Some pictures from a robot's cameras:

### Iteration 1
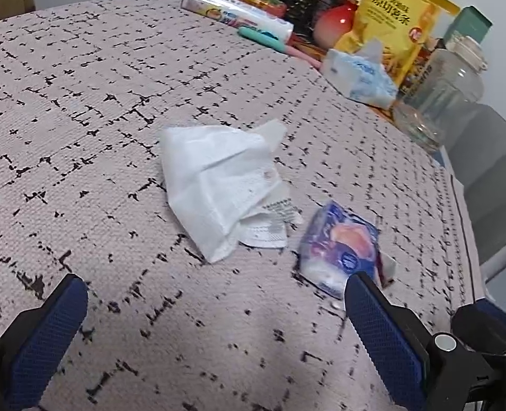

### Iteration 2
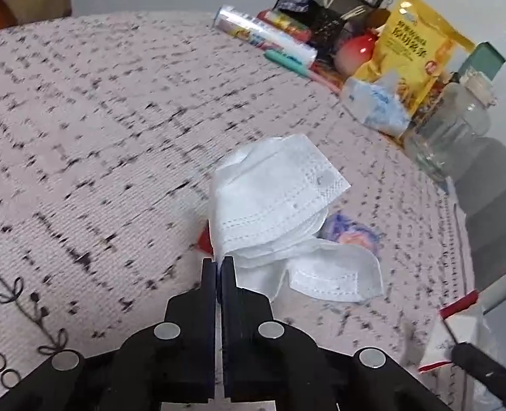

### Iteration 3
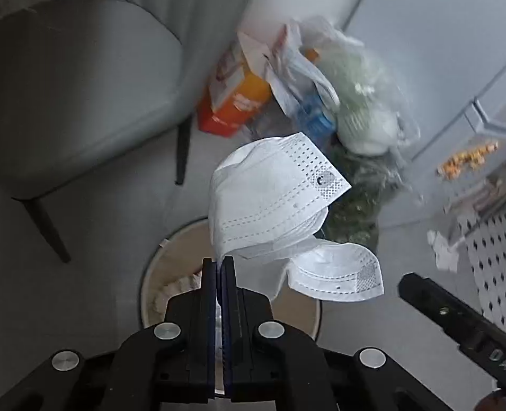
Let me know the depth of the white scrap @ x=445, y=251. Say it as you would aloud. One hundred seventeen centimetres.
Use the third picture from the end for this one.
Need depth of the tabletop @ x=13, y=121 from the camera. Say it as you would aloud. Eighteen centimetres.
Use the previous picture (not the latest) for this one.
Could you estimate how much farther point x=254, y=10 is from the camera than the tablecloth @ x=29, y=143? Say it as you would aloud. Eighty-one centimetres.
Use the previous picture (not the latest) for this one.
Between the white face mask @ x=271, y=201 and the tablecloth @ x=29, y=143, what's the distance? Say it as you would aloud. Eighteen centimetres.
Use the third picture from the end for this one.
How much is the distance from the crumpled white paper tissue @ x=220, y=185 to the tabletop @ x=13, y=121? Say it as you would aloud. Sixteen centimetres.
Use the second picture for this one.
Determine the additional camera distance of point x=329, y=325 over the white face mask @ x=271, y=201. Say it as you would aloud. Eight centimetres.
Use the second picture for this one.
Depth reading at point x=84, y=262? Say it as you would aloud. Seventeen centimetres.
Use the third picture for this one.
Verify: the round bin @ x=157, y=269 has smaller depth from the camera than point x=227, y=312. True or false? False.
